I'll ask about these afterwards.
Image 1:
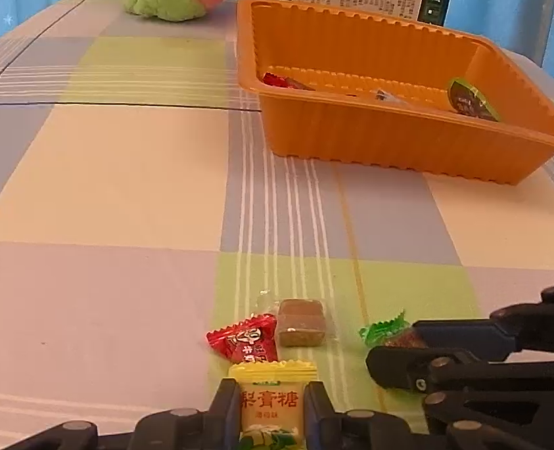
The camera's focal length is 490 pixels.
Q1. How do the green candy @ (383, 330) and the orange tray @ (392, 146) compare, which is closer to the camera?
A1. The green candy

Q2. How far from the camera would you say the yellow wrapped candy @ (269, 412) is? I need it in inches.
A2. 5.2 inches

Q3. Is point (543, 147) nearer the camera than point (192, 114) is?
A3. Yep

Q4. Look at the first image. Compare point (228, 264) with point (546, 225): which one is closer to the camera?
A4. Point (228, 264)

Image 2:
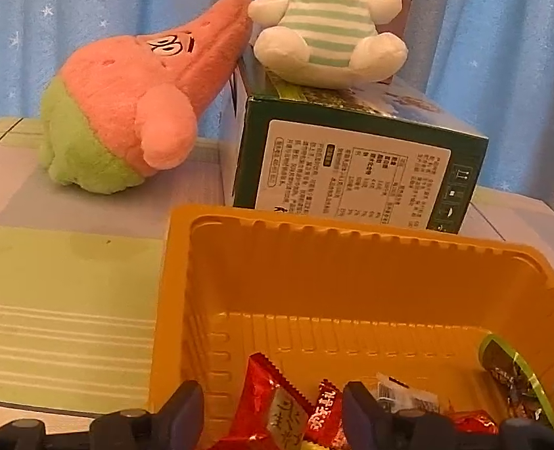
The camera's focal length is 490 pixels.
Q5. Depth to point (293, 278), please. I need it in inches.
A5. 12.5 inches

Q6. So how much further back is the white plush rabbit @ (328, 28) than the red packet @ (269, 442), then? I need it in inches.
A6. 6.0 inches

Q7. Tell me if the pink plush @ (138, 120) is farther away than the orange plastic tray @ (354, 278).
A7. Yep

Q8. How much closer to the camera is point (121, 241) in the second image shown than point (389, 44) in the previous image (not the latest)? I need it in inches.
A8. 3.5 inches

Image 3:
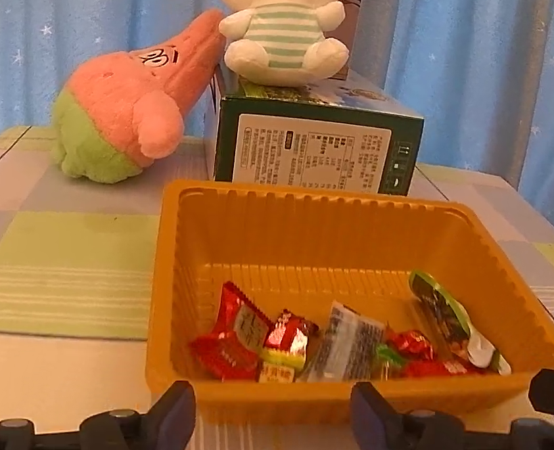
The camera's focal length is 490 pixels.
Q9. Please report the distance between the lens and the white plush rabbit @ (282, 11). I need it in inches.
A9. 17.5 inches

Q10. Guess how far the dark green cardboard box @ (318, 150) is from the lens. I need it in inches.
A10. 18.6 inches

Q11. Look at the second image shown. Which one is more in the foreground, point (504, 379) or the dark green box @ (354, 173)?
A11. Point (504, 379)

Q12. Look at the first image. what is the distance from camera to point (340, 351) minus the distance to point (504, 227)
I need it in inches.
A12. -4.0 inches

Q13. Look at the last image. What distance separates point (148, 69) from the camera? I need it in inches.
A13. 20.6 inches

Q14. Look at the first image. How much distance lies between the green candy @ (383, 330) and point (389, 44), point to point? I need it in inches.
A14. 13.5 inches

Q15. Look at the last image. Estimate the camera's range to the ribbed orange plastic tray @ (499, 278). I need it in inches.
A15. 14.3 inches

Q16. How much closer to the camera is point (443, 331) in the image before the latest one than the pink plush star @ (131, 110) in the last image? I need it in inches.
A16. 5.4 inches

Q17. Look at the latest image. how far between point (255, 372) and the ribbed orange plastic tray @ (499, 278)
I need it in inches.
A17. 8.3 inches

